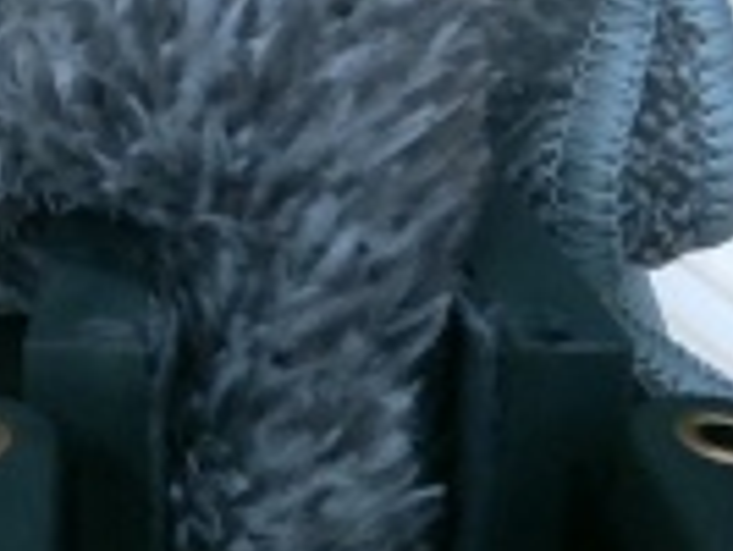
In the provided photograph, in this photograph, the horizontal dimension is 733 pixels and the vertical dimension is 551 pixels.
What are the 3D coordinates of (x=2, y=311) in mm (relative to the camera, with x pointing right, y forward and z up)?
(-28, 88, -3)

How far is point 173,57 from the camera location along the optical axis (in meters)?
0.077

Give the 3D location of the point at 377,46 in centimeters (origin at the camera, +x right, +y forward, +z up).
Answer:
(0.1, 8.0, 1.5)

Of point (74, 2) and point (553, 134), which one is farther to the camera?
point (553, 134)

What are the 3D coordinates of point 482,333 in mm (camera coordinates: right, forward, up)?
(7, 80, -4)

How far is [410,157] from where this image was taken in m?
0.081

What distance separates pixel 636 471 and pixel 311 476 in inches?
0.82

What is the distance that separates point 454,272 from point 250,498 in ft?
0.068

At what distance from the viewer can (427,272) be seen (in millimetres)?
82

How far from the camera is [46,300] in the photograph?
0.078 metres

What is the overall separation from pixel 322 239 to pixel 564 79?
0.029 metres

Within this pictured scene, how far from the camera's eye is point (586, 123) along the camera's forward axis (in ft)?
0.333

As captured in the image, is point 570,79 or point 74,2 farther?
point 570,79

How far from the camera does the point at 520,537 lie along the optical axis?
0.266 ft

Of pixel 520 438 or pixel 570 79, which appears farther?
pixel 570 79

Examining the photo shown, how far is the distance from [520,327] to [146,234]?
0.026 metres

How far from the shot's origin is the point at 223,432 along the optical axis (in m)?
0.082

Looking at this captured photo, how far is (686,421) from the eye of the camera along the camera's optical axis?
0.077 m

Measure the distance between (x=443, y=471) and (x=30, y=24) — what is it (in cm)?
4.2

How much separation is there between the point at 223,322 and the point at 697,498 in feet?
0.103

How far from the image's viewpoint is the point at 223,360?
0.082 m
